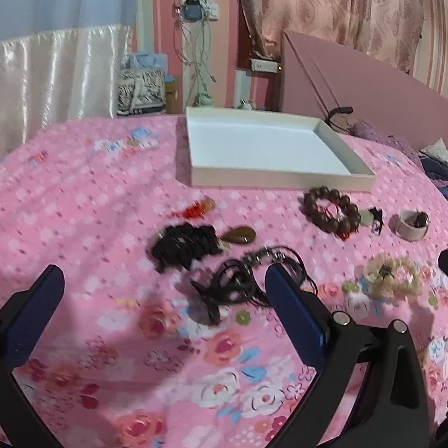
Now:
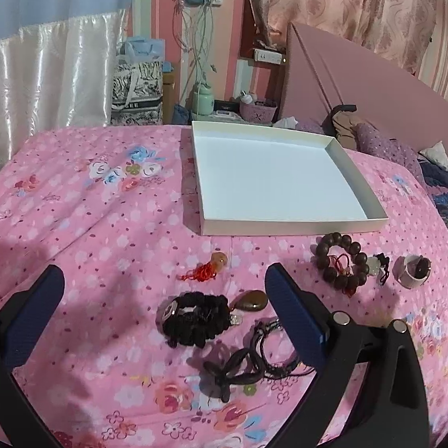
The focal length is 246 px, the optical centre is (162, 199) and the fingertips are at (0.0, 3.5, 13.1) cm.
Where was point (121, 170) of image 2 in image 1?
[122, 142]
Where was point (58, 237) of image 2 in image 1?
[63, 188]
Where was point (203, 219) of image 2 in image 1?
[192, 170]
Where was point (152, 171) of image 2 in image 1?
[149, 145]
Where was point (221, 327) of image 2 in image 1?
[208, 249]
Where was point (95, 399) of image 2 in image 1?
[77, 322]
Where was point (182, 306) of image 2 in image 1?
[171, 234]
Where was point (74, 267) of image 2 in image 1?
[73, 206]
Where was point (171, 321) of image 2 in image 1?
[159, 243]
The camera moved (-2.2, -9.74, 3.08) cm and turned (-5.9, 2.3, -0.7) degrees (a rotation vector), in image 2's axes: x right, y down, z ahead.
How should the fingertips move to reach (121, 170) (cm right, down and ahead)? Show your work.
Match in image 1: (122, 142)
Lens distortion: small
With the camera's turn undone = (122, 142) rotated by (5.9, -2.3, 0.7) degrees = (111, 113)
Parallax in y = 113 - 170 = -57 px
Pixels from centre = 113 - 199 = -86 px
Depth = (focal length * move down - pixels from centre * move ahead) / parallax = (246 * (-9.74) - (-86) * 3.08) / (-57) = (-2396.04 - (-264.88)) / (-57) = -2131.16 / (-57) = 37.4 cm
Right of the camera ~ -6.4 cm
Down from the camera ~ -4.3 cm
Offset = (right, down, depth) - fingertips = (-6.4, -4.3, 37.4) - (0.0, 3.5, 13.1) = (-6.4, -7.8, 24.3) cm
If I closed now, would that point be between the fingertips? no
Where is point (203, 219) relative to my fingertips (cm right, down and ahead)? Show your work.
Match in image 1: (192, 170)
Lens distortion: small
With the camera's turn undone = (192, 170) rotated by (5.9, -2.3, 0.7) degrees = (183, 144)
Parallax in y = 144 - 219 = -75 px
Pixels from centre = 144 - 199 = -55 px
Depth = (focal length * move down - pixels from centre * move ahead) / parallax = (246 * (-9.74) - (-55) * 3.08) / (-75) = (-2396.04 - (-169.4)) / (-75) = -2226.64 / (-75) = 29.7 cm
Right of the camera = (x - centre x) * depth / focal length = (203 - 162) * 29.7 / 246 = 5.0 cm
Down from the camera = (y - centre y) * depth / focal length = (219 - 199) * 29.7 / 246 = 2.4 cm
Offset = (right, down, depth) - fingertips = (5.0, 2.4, 29.7) - (0.0, 3.5, 13.1) = (5.0, -1.1, 16.6) cm
If I closed now, would that point be between the fingertips? no
